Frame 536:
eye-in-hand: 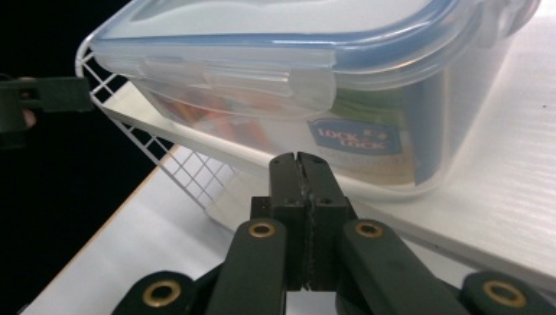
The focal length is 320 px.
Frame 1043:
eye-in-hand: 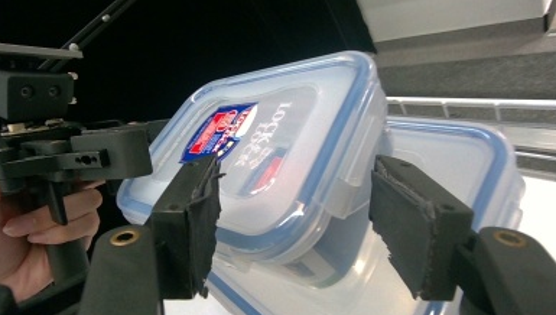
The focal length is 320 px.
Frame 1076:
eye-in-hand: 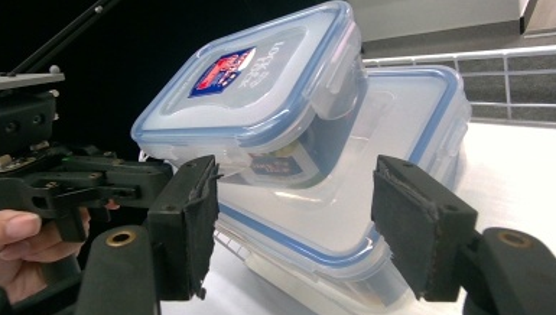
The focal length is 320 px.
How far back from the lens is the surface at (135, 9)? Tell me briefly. 1048 mm from the camera.
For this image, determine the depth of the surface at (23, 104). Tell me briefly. Maybe 203 mm.
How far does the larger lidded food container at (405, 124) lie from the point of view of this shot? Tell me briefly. Around 157 mm.
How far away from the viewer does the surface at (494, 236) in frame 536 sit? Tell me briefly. Approximately 97 mm.
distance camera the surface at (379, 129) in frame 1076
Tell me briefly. The depth is 164 mm.
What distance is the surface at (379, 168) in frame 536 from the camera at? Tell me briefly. Depth: 110 mm.
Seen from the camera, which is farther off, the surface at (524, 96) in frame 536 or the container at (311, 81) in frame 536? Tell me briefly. The surface at (524, 96) in frame 536 is farther.
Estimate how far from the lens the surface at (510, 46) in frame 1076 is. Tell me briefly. I'd estimate 1405 mm.
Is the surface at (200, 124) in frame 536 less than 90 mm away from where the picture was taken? no
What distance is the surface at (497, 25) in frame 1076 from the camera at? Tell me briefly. The camera is 1461 mm from the surface at (497, 25) in frame 1076.
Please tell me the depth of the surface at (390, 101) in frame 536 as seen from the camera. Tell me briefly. About 85 mm from the camera.
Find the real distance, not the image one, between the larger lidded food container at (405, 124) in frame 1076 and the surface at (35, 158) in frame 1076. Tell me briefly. It's about 232 mm.
